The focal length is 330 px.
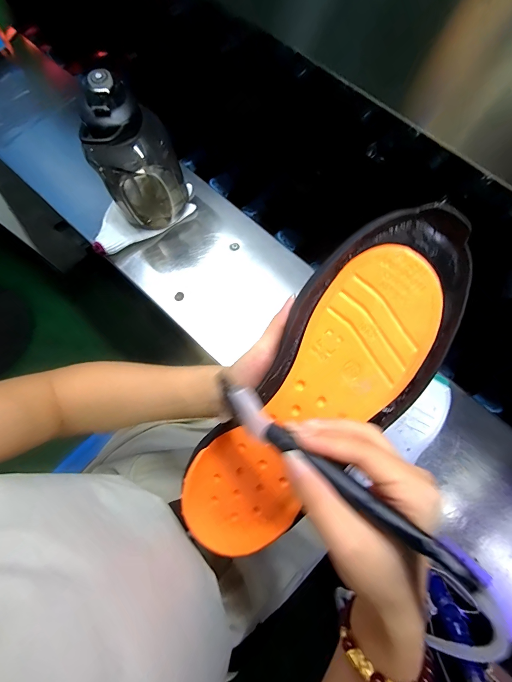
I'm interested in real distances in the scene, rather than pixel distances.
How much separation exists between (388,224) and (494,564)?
1.642 ft

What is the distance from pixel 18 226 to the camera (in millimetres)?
1017

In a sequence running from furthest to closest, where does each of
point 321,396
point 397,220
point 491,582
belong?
point 491,582, point 321,396, point 397,220

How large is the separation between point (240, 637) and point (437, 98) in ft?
2.672

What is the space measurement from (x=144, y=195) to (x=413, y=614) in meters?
0.664

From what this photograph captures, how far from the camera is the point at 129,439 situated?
18.16 inches

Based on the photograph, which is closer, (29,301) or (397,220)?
(397,220)

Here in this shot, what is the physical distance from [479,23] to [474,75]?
6.5 centimetres

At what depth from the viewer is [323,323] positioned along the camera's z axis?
0.848 feet

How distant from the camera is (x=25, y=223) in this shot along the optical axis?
3.259 ft

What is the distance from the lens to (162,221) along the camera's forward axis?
0.600 m

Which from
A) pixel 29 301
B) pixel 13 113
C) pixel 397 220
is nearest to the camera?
pixel 397 220

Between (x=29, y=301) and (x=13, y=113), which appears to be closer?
(x=13, y=113)

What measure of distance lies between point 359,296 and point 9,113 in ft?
2.878

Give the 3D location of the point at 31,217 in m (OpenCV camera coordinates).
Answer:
(-0.649, -0.359, 0.989)

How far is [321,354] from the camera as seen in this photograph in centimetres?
26.2

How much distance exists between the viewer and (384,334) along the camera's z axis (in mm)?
252

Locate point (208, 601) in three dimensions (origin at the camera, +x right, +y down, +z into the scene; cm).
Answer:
(-3.7, 20.8, 25.6)

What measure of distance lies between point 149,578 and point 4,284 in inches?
63.23

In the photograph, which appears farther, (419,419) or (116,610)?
(419,419)

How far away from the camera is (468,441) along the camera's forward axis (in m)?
0.480

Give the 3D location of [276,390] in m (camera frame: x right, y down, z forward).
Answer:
(0.018, 0.042, 0.268)

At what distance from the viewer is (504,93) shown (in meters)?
0.505
